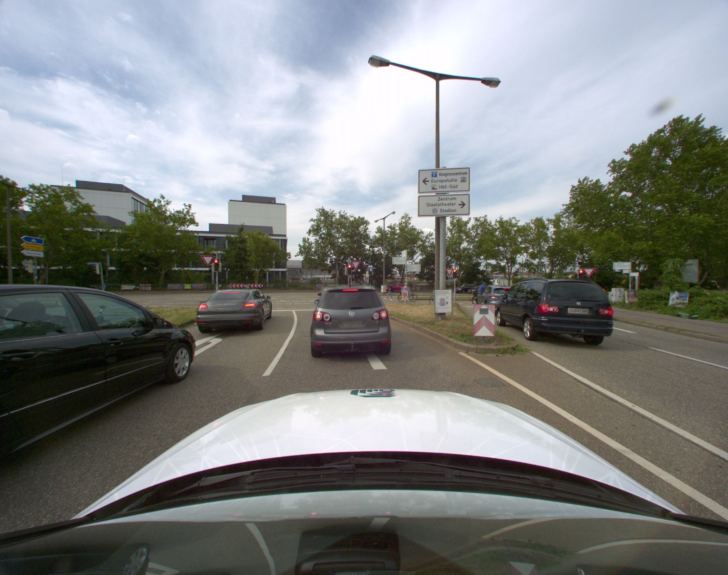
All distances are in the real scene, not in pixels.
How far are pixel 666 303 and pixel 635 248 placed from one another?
19619 millimetres

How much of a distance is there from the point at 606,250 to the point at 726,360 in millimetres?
34672

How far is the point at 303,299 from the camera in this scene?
27.0 m

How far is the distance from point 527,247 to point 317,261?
1567 inches

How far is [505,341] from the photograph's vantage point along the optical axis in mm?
6366

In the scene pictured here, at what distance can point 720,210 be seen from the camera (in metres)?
31.0

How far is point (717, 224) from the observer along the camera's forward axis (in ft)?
93.2

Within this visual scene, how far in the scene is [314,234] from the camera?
43.2 metres

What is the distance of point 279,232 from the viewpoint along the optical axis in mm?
73602

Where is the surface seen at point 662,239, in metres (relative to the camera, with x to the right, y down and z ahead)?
(34.05, -5.27, 31.63)

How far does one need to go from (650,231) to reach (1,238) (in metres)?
75.9

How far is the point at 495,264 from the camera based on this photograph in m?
58.2

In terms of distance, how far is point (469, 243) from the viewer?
49.4 meters

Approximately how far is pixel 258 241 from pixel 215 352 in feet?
116

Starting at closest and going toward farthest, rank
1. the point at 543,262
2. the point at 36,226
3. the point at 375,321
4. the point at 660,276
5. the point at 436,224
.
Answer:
the point at 375,321
the point at 436,224
the point at 660,276
the point at 36,226
the point at 543,262

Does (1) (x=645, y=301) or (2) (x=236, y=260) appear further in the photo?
(2) (x=236, y=260)

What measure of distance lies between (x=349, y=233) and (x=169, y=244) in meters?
23.9

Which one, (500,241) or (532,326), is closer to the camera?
(532,326)

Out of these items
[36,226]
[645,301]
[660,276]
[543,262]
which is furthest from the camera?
[543,262]

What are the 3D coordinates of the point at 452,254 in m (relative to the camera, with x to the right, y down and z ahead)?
(16.13, -6.03, 52.75)

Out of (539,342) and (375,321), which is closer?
(375,321)

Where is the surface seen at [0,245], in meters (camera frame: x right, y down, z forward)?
(-39.50, -4.28, 29.21)

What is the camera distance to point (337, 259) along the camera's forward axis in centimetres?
4528
